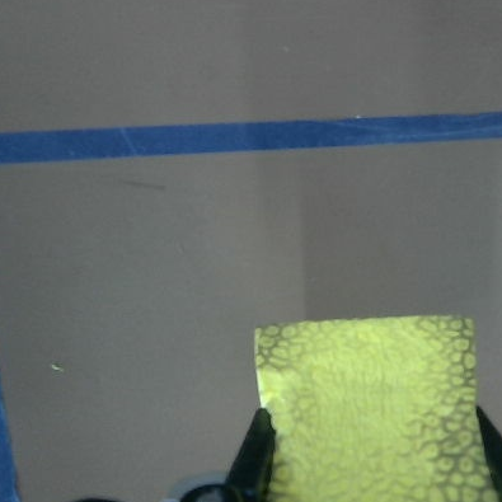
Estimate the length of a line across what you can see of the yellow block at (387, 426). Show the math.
Real size ≈ 4.6 cm
Endpoints: (277, 432), (477, 422)
Apparent size = √((477 − 277)² + (432 − 422)²) = 200 px
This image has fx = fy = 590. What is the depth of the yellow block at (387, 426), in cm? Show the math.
Depth = focal length × real size ÷ apparent size = 590 × 4.6 ÷ 200 = 13.6 cm
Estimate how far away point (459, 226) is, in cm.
23.2
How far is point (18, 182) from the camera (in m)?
0.192
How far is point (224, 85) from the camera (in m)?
0.199
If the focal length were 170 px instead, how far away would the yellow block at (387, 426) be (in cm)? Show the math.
Depth = focal length × real size ÷ apparent size = 170 × 4.6 ÷ 200 = 3.9 cm
